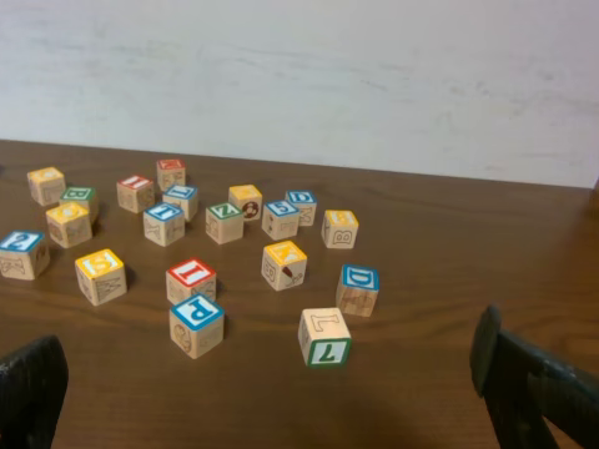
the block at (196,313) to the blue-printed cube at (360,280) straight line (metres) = 0.141
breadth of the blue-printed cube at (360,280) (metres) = 0.034
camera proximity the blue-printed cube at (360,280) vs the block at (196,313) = block
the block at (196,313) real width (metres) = 0.041
